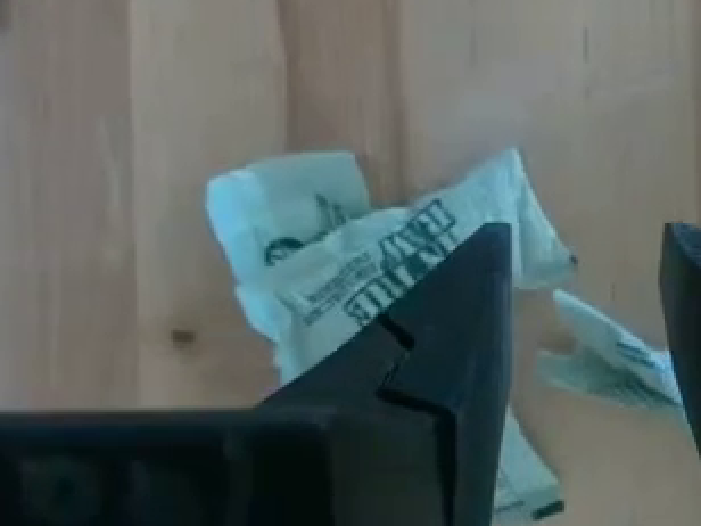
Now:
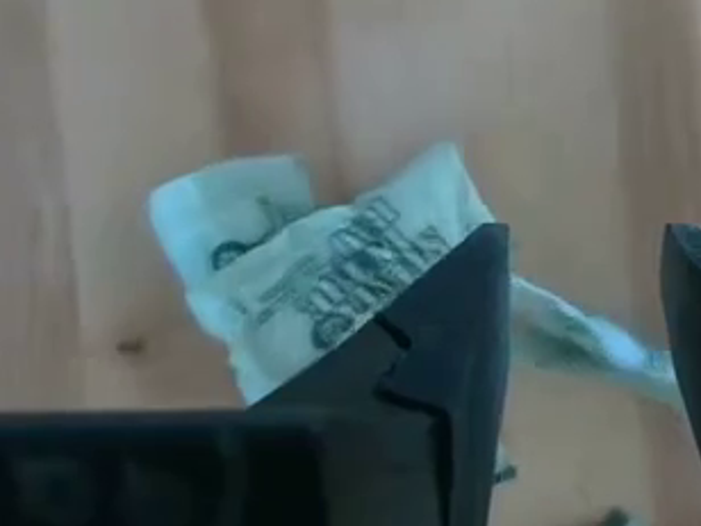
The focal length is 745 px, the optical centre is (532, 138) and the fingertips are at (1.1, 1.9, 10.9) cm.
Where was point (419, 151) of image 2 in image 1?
[483, 156]
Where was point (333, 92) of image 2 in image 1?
[400, 91]
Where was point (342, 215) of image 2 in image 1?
[397, 217]
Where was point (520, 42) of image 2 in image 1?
[594, 47]
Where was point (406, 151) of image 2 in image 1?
[471, 156]
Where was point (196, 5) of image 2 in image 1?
out of view
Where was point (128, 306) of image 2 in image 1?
[183, 298]
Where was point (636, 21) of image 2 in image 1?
out of view
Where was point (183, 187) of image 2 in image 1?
[239, 179]
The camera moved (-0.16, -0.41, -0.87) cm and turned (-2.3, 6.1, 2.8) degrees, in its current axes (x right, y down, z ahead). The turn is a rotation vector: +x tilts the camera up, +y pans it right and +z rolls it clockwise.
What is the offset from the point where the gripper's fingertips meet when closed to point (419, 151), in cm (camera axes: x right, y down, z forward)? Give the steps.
Match in image 1: (483, 156)
Lens distortion: small
Without the rotation = (483, 156) rotated by (2.3, -6.1, -2.8) degrees = (403, 130)
Parallax in y = 130 - 151 = -21 px
Pixels from centre = 130 - 138 = -8 px
Depth = (focal length · move down - pixels from centre · move ahead) / parallax = (745 · (-0.41) - (-8) · (-0.87)) / (-21) = (-305.45 - 6.96) / (-21) = -312.41 / (-21) = 14.9 cm
Right of the camera = (x - centre x) · depth / focal length = (419 - 532) · 14.9 / 745 = -2.3 cm
Down from the camera = (y - centre y) · depth / focal length = (151 - 138) · 14.9 / 745 = 0.3 cm
Offset = (right, down, depth) - fingertips = (-2.3, 0.3, 14.9) - (1.1, 1.9, 10.9) = (-3.4, -1.6, 4.0) cm
Between the fingers? no
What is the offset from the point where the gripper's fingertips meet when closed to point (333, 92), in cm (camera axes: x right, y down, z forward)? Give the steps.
Match in image 1: (400, 91)
Lens distortion: small
Without the rotation = (400, 91) rotated by (2.3, -6.1, -2.8) degrees = (313, 68)
Parallax in y = 68 - 92 = -24 px
Pixels from centre = 68 - 138 = -70 px
Depth = (focal length · move down - pixels from centre · move ahead) / parallax = (745 · (-0.41) - (-70) · (-0.87)) / (-24) = (-305.45 - 60.9) / (-24) = -366.35 / (-24) = 15.3 cm
Right of the camera = (x - centre x) · depth / focal length = (333 - 532) · 15.3 / 745 = -4.1 cm
Down from the camera = (y - centre y) · depth / focal length = (92 - 138) · 15.3 / 745 = -0.9 cm
Offset = (right, down, depth) - fingertips = (-4.1, -0.9, 15.3) - (1.1, 1.9, 10.9) = (-5.2, -2.8, 4.4) cm
Between the fingers? no
